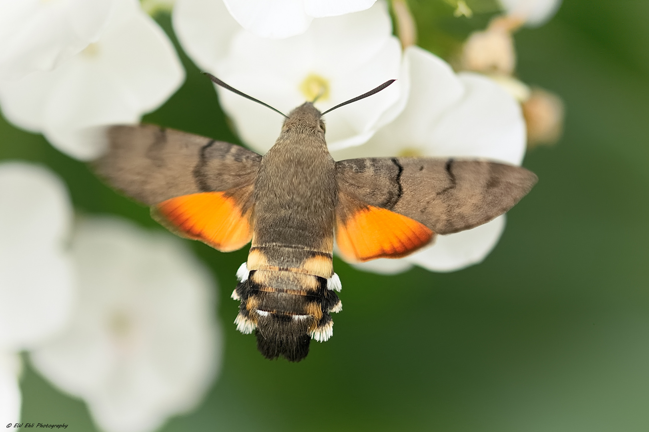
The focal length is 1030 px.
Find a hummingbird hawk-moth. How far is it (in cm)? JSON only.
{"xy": [302, 210], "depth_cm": 11.0}
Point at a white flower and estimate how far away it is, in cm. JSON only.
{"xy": [449, 134], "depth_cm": 12.3}
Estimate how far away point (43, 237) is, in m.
0.135
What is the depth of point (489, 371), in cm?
15.4
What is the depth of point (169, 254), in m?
0.152
